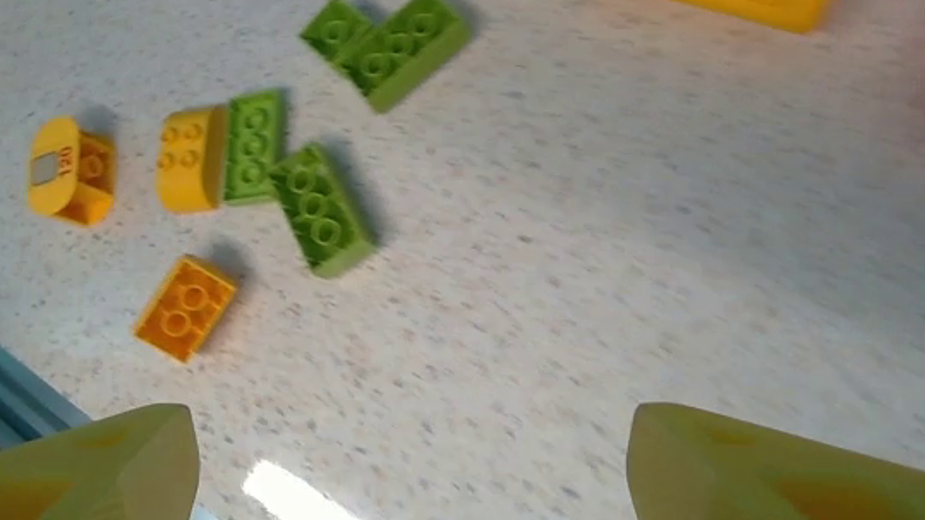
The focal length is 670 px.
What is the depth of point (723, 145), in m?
0.30
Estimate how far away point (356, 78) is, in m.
0.36
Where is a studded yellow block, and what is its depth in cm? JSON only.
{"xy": [194, 136], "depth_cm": 37.7}
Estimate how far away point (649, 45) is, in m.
0.32
